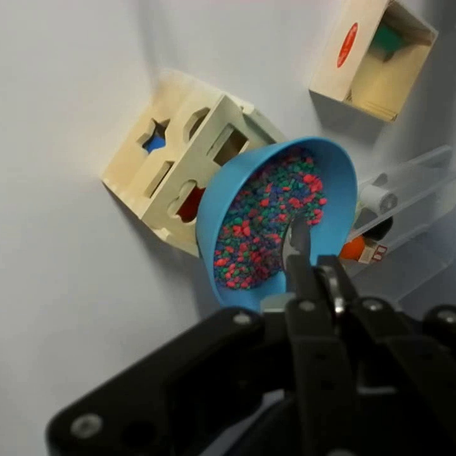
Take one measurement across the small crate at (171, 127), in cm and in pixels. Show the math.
Physical span ≈ 12.8 cm
Edge pixels: (140, 218), (232, 96)
Span in the image = √((232 − 140)² + (218 − 96)²) = 153 px
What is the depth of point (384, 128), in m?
0.751
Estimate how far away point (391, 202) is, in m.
0.734
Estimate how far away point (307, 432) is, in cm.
7.4
